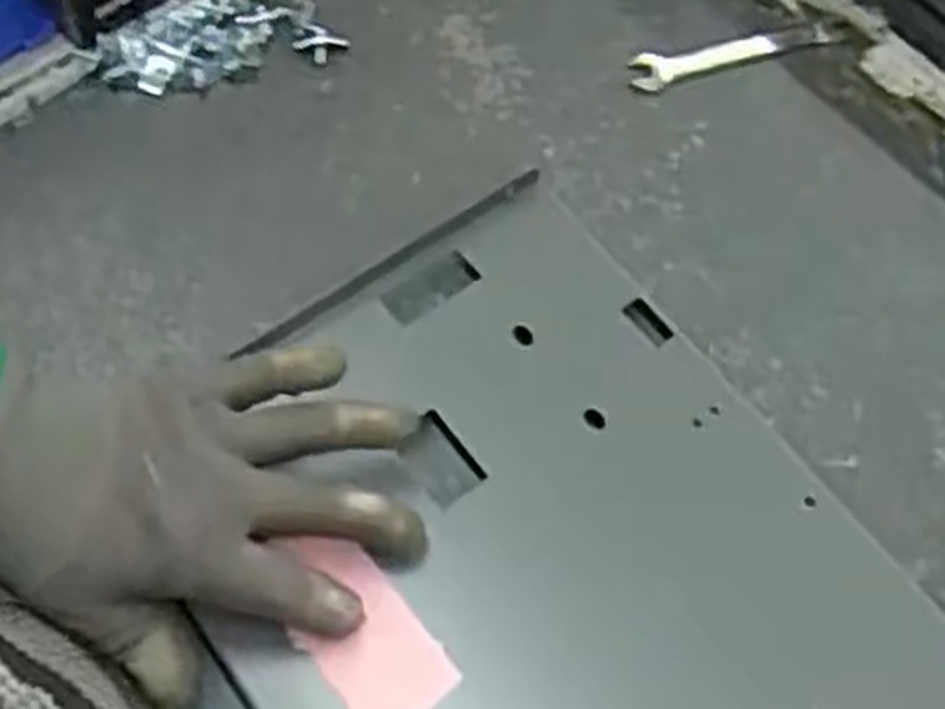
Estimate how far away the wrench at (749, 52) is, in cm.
66.6
